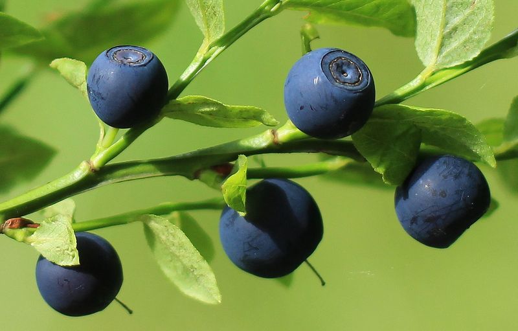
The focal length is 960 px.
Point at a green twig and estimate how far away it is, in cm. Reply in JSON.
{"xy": [146, 212], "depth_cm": 8.1}
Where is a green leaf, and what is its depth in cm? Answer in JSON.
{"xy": [413, 130], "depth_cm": 7.4}
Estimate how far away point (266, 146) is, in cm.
7.5
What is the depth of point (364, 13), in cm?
8.0
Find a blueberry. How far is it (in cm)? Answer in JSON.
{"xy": [272, 229], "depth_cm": 7.7}
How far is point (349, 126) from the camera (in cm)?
7.0
